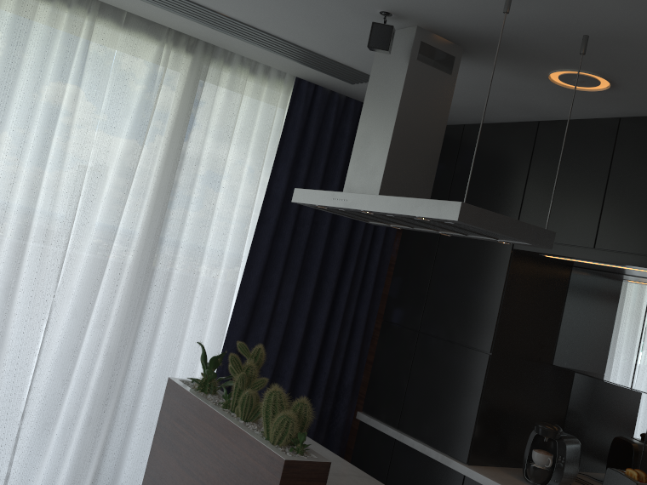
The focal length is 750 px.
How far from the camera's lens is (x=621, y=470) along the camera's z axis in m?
3.53

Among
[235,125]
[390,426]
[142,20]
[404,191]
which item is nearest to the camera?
[404,191]

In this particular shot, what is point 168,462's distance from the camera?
3.08 metres

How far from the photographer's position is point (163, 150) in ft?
12.9

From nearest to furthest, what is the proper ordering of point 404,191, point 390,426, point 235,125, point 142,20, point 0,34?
1. point 404,191
2. point 0,34
3. point 142,20
4. point 235,125
5. point 390,426

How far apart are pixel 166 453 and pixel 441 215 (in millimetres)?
1567

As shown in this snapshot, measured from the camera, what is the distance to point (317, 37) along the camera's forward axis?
332 centimetres

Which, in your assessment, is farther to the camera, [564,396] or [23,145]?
[564,396]

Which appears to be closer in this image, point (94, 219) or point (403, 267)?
point (94, 219)

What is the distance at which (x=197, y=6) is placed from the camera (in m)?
3.25

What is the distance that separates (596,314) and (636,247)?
76 centimetres

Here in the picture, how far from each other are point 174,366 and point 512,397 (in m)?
1.76

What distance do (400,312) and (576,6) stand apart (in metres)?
2.47

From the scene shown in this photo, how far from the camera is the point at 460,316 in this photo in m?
4.03

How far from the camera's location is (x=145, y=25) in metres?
3.77

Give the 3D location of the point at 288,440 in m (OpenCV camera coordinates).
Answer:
(-0.11, 0.65, 2.53)

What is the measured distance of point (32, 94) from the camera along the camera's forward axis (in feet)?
11.6

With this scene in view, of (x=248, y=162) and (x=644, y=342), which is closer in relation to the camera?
(x=644, y=342)

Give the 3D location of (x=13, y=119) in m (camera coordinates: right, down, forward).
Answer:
(-1.45, -0.58, 3.55)

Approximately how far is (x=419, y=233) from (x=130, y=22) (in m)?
1.99

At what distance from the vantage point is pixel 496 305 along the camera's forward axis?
151 inches

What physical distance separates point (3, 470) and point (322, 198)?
2.06 meters

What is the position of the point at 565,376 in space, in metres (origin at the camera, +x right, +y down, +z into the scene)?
(1.33, 0.74, 4.13)
